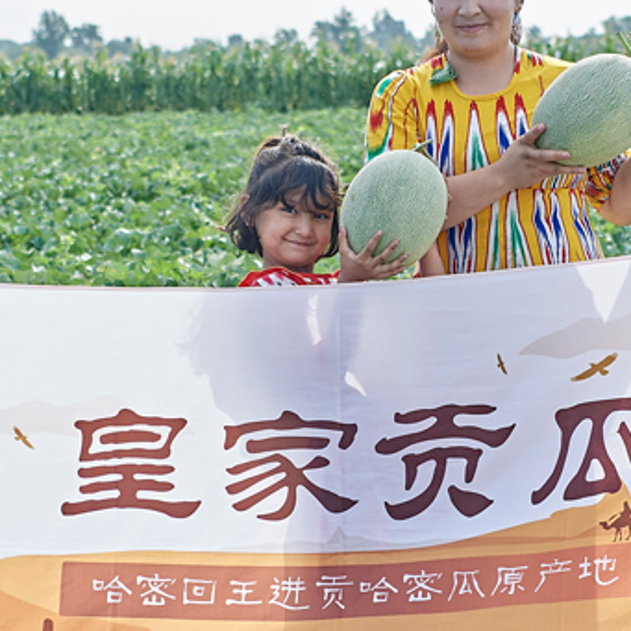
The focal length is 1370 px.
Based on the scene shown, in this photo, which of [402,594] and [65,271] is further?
[65,271]

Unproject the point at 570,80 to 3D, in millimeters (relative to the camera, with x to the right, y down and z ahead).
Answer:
(566, -523, 3074)

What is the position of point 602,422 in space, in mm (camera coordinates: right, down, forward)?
(622, 233, 3008)

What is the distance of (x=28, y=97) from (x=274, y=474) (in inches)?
1127

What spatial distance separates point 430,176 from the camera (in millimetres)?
3068

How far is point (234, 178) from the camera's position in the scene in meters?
12.8

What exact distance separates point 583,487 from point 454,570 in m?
0.33

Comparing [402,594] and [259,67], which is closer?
[402,594]

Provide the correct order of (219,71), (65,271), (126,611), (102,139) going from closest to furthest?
(126,611)
(65,271)
(102,139)
(219,71)

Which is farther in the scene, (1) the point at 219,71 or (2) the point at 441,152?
(1) the point at 219,71

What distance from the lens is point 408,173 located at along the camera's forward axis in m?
3.05

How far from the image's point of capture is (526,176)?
314cm

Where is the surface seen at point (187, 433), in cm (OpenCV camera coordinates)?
(-29, 27, 309)

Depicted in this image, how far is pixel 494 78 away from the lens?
3301mm

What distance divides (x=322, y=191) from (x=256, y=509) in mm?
849

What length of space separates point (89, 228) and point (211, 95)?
68.5 feet

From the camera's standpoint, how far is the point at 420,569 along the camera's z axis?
2939 millimetres

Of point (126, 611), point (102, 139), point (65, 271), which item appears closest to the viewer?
point (126, 611)

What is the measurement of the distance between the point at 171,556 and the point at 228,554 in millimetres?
125

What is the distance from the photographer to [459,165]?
3.29m

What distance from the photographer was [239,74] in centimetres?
3048

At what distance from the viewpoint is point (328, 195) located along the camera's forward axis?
342cm

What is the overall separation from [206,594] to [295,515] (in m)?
0.26
